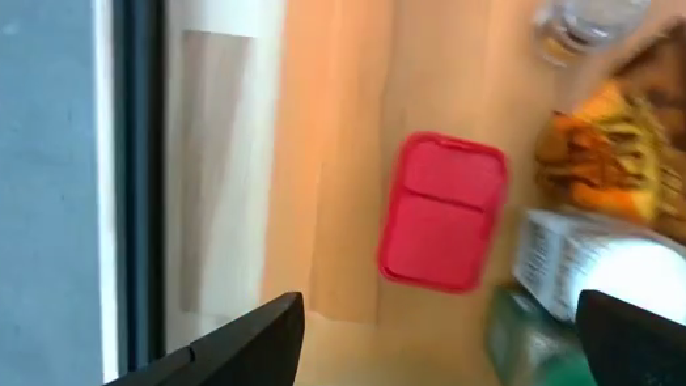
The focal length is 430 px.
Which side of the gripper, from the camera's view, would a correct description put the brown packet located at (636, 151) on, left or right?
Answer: right
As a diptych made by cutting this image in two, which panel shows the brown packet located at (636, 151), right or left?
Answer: right
